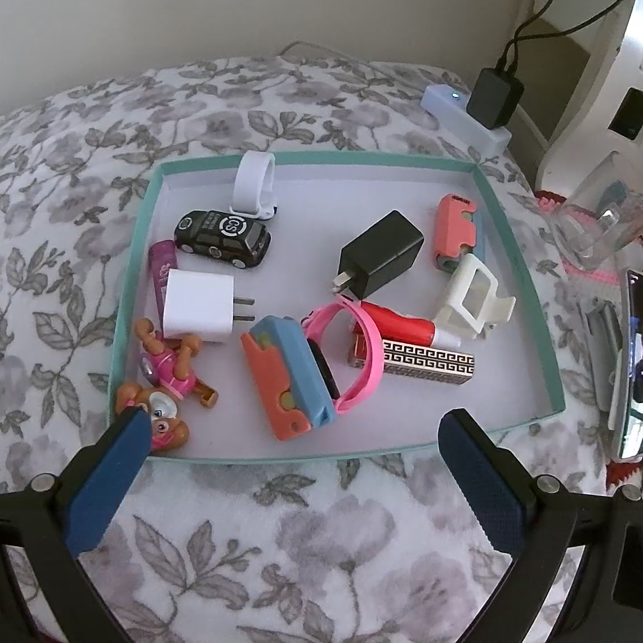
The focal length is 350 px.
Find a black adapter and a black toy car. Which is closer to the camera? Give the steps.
Black adapter: pixel (492, 100), depth ≈ 27.4 cm
Black toy car: pixel (224, 238), depth ≈ 23.0 cm
Comparison: 23.0 < 27.4
Closer: black toy car
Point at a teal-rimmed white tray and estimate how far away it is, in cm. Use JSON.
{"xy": [515, 257], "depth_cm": 23.3}
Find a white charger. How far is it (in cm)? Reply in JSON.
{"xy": [199, 306], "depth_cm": 20.0}
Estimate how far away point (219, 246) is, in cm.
23.6
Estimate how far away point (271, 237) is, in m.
0.261
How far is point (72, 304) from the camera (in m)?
0.241
